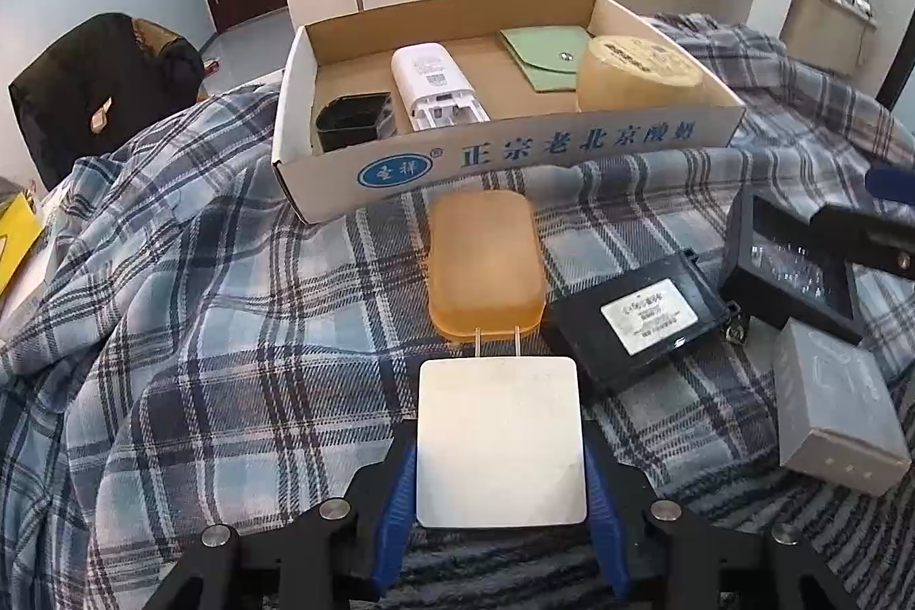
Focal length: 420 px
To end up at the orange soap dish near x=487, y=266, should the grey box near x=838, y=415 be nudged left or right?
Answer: left
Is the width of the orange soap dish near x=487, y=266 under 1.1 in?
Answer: no
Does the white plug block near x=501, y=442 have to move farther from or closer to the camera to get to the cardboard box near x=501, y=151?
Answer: farther
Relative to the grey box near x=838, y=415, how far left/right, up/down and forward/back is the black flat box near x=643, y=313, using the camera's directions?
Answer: left: 2.2 in, up: 1.2 in and forward: 1.6 in
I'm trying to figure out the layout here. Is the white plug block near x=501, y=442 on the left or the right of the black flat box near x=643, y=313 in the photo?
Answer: left
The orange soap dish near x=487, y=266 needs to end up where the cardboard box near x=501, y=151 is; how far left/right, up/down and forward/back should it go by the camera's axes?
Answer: right: 0.2 in, up: 2.1 in and forward: 1.1 in
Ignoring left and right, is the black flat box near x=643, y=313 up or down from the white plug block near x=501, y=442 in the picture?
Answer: up
